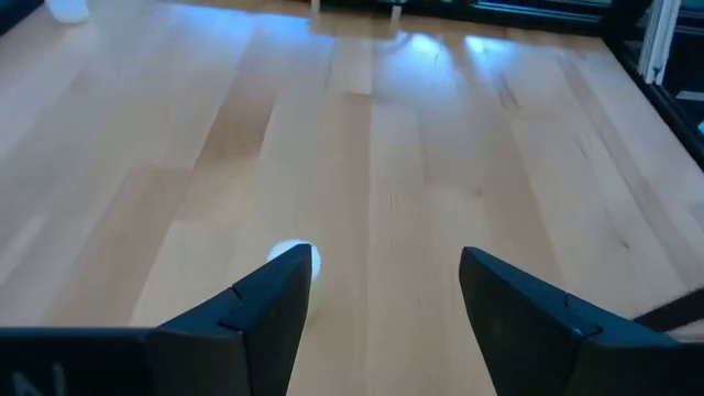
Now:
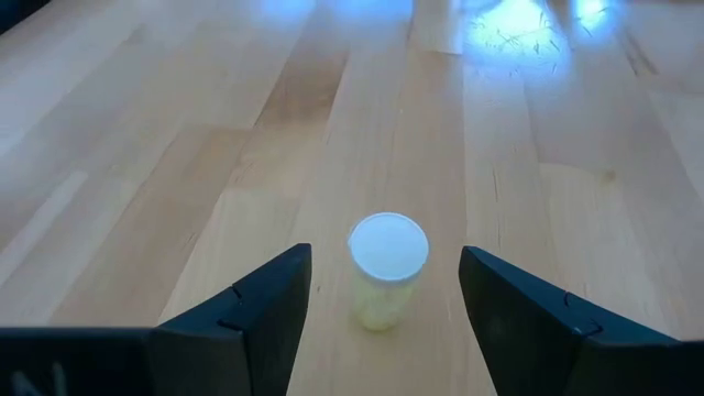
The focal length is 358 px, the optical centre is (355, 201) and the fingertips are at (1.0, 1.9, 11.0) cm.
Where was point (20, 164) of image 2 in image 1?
out of view
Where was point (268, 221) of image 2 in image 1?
[210, 247]
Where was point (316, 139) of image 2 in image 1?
[248, 174]
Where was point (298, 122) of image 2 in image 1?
[233, 159]
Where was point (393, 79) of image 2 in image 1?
[313, 119]
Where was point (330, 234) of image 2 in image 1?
[258, 254]
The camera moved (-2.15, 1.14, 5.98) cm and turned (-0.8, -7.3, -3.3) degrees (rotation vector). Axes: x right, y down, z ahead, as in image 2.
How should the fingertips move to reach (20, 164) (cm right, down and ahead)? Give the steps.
Match in image 1: out of view, so can't triangulate
Depth by eye ≈ 21.4 cm
Right of the camera ≈ -20.3 cm
Down from the camera ≈ -2.2 cm
From the fingertips = (right, down, depth) − fingertips = (-20.3, -2.2, 21.4) − (1.0, 1.9, 11.0) = (-21.3, -4.1, 10.4) cm
Between the fingers? no
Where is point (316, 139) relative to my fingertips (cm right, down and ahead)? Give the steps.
Match in image 1: (248, 174)
Lens distortion: small
Without the rotation = (248, 174) rotated by (0.8, 7.3, 3.3) degrees = (298, 165)
Shift in y = 165 − 139 = 26 px
Pixels from centre = 165 − 201 = -36 px
Depth = (focal length × move down − pixels from centre × move ahead) / shift = (358 × 1.14 − (-36) × 5.98) / 26 = (408.12 − (-215.28)) / 26 = 623.4 / 26 = 24.0 cm
Right of the camera = (x − centre x) × depth / focal length = (316 − 355) × 24.0 / 358 = -2.6 cm
Down from the camera = (y − centre y) × depth / focal length = (139 − 201) × 24.0 / 358 = -4.2 cm
From the fingertips = (right, down, depth) − fingertips = (-2.6, -4.2, 24.0) − (1.0, 1.9, 11.0) = (-3.6, -6.1, 13.0) cm
Between the fingers? no
